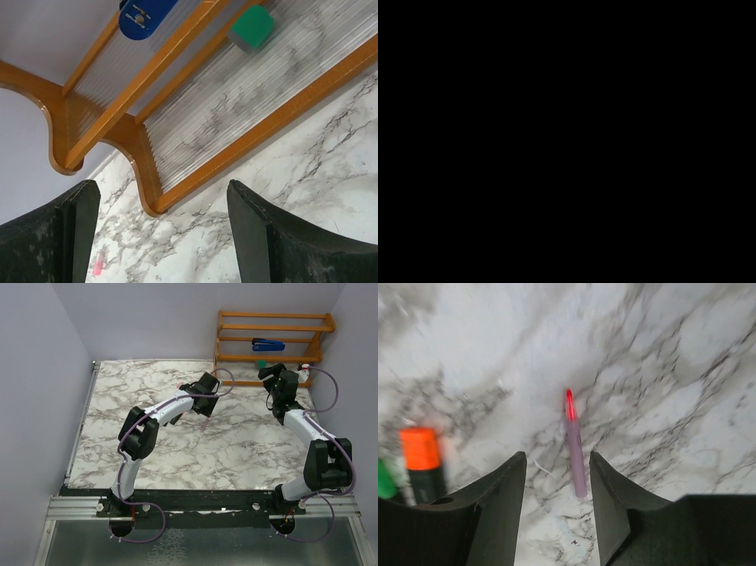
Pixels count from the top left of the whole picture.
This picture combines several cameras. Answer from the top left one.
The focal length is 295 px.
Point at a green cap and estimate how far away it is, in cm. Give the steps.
Pixel: (253, 27)
Opposite edges: (239, 17), (265, 40)
Apparent size = √((265 − 239)² + (40 − 17)²) = 35 px
True size ≈ 4.3 cm
Depth = focal length × true size / apparent size = 295 × 4.3 / 35 = 36.2 cm
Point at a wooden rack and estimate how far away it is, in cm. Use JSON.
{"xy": [283, 118], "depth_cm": 31.3}
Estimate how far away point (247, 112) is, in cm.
37.7
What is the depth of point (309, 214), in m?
0.293
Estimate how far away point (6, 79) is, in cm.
36.4
